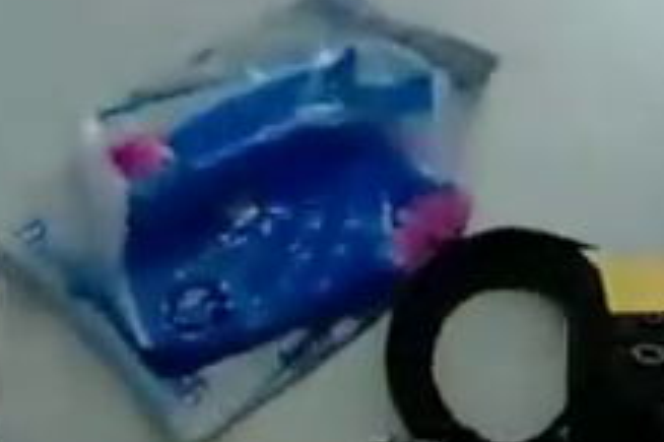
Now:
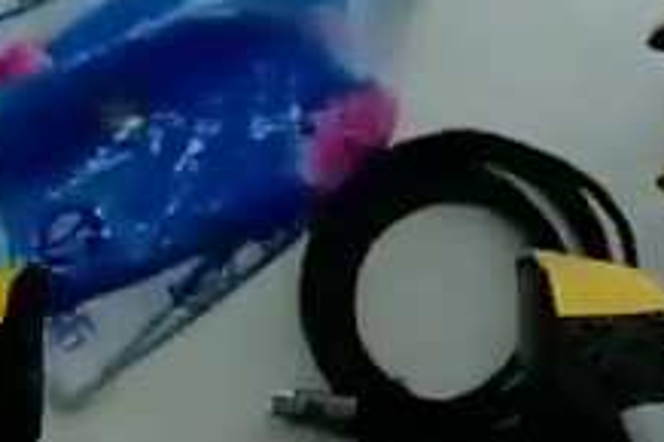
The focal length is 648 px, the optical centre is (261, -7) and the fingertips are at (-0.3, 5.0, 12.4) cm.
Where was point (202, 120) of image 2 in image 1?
[308, 213]
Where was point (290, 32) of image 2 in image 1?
[380, 140]
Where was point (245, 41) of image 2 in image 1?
[346, 148]
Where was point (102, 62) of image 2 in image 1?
[232, 162]
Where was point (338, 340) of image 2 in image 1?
[420, 397]
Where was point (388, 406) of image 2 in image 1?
out of view
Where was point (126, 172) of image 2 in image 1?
[244, 254]
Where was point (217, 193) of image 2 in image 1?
[323, 275]
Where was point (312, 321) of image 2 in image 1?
[396, 381]
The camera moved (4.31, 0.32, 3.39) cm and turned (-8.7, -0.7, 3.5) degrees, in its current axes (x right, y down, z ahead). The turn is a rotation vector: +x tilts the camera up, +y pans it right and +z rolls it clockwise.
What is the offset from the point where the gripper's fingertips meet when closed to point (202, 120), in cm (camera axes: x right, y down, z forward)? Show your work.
Match in image 1: (308, 213)
Lens distortion: small
With the camera's turn undone = (308, 213) rotated by (8.7, 0.7, -3.5) degrees = (324, 105)
Disparity in x = 324 − 202 = 122 px
Pixels from centre = 324 − 261 = 63 px
Depth = (focal length × move right − pixels from centre × move ahead) ÷ disparity = (648 × 4.31 − 63 × 3.39) ÷ 122 = (2792.88 − 213.57) ÷ 122 = 2579.31 ÷ 122 = 21.1 cm
Right of the camera = (x − centre x) × depth ÷ focal length = (202 − 261) × 21.1 ÷ 648 = -1.9 cm
Down from the camera = (y − centre y) × depth ÷ focal length = (120 − (-7)) × 21.1 ÷ 648 = 4.1 cm
Offset = (right, down, depth) − fingertips = (-1.9, 4.1, 21.1) − (-0.3, 5.0, 12.4) = (-1.6, -0.9, 8.7) cm
If I closed now, would that point be between the fingertips? no
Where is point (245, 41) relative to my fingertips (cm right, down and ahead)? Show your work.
Match in image 1: (346, 148)
Lens distortion: small
With the camera's turn undone = (346, 148) rotated by (8.7, 0.7, -3.5) degrees = (358, 42)
Disparity in x = 358 − 245 = 113 px
Pixels from centre = 358 − 261 = 97 px
Depth = (focal length × move right − pixels from centre × move ahead) ÷ disparity = (648 × 4.31 − 97 × 3.39) ÷ 113 = (2792.88 − 328.83) ÷ 113 = 2464.05 ÷ 113 = 21.8 cm
Right of the camera = (x − centre x) × depth ÷ focal length = (245 − 261) × 21.8 ÷ 648 = -0.5 cm
Down from the camera = (y − centre y) × depth ÷ focal length = (41 − (-7)) × 21.8 ÷ 648 = 1.6 cm
Offset = (right, down, depth) − fingertips = (-0.5, 1.6, 21.8) − (-0.3, 5.0, 12.4) = (-0.2, -3.4, 9.4) cm
If I closed now, would that point be between the fingertips? no
